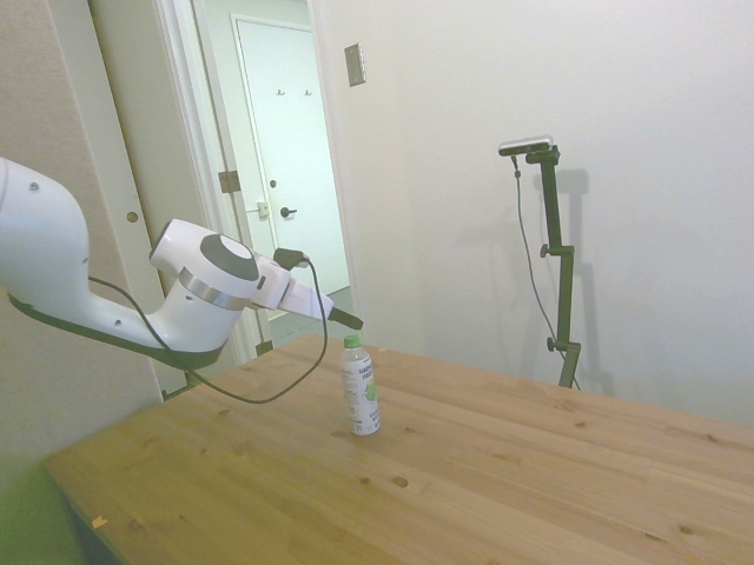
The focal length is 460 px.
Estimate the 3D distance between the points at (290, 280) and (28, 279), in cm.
31.8
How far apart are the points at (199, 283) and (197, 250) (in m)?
0.048
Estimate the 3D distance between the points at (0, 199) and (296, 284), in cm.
36.2
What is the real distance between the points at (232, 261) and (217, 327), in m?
0.090
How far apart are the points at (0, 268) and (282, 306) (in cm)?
33.6
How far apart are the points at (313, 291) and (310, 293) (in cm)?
0.6
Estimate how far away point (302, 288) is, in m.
0.687
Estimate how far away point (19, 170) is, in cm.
42.5
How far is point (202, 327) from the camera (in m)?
0.593
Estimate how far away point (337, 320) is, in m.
0.770
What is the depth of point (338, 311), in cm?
76.8
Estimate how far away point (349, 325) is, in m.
0.790
